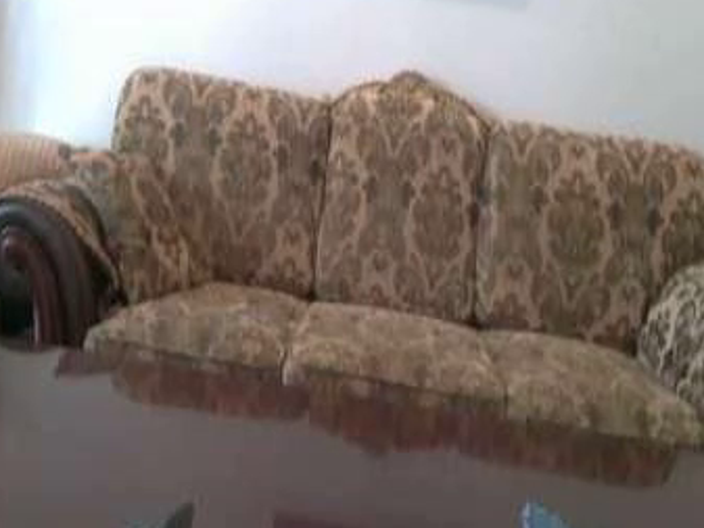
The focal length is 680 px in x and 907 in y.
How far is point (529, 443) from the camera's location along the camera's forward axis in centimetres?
129.7

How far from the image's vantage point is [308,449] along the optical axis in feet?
3.688

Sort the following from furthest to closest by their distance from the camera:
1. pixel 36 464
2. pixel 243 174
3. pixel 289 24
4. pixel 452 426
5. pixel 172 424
pixel 289 24
pixel 243 174
pixel 452 426
pixel 172 424
pixel 36 464

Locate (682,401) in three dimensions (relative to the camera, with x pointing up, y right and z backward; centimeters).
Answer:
(-26.9, 85.3, -179.4)

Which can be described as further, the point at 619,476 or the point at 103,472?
the point at 619,476

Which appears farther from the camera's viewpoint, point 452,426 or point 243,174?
point 243,174

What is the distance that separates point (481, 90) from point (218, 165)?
3.296 ft

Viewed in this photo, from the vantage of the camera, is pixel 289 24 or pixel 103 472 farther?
pixel 289 24

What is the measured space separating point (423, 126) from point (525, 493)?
1390 mm

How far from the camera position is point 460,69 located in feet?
8.466

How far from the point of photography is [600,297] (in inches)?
88.53

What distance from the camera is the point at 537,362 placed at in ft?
6.381

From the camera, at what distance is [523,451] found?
1251 millimetres

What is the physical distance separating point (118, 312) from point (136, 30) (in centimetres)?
110.9

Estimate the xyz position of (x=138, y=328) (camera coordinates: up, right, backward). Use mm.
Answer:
(-128, -567, -1769)

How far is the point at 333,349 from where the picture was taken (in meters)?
1.776

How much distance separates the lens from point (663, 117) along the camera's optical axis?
2560 millimetres

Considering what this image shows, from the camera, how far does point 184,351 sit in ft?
5.686

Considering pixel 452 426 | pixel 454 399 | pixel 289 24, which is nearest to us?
pixel 452 426

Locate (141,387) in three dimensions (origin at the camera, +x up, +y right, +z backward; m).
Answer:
(-0.175, -0.402, -1.263)

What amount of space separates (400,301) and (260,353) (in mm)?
655

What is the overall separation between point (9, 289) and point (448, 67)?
5.332 feet

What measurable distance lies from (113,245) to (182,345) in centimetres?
35.0
